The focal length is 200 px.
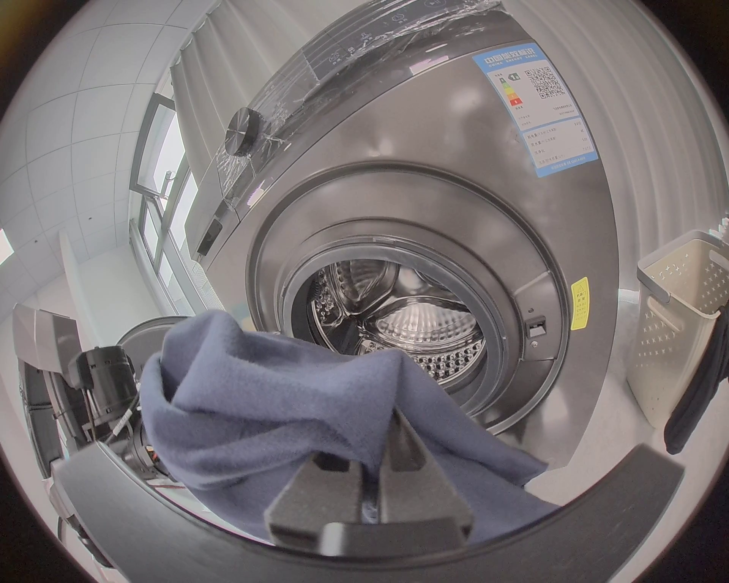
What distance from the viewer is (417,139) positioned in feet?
0.426

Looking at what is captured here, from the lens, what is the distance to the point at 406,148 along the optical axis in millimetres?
136

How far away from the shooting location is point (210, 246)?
0.958ft

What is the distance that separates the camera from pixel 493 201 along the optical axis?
13.2 cm

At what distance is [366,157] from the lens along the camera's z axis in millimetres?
150

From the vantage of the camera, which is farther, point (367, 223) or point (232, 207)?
point (232, 207)

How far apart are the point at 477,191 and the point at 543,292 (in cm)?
11.1

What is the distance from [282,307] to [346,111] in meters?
0.257

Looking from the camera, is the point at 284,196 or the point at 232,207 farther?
the point at 232,207

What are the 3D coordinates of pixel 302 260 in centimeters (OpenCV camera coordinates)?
(-7.6, -3.6, 23.1)

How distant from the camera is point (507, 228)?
138 millimetres

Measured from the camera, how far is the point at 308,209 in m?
0.203

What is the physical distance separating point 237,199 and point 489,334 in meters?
0.341

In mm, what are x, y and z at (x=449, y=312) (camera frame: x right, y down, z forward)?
(227, 60, 509)

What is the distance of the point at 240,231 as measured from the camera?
24.3cm

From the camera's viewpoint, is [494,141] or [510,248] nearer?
[494,141]

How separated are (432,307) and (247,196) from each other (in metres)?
0.481

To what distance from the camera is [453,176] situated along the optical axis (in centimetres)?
13.5

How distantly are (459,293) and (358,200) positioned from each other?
0.131 meters

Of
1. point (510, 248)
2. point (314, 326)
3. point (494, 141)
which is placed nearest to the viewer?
point (494, 141)

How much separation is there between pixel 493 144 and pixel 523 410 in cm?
31.2

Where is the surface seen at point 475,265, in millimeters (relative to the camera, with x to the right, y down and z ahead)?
(100, -23, 165)

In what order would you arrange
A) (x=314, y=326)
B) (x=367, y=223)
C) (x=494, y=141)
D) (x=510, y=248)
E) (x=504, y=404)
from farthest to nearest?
(x=314, y=326) > (x=504, y=404) > (x=367, y=223) > (x=510, y=248) > (x=494, y=141)
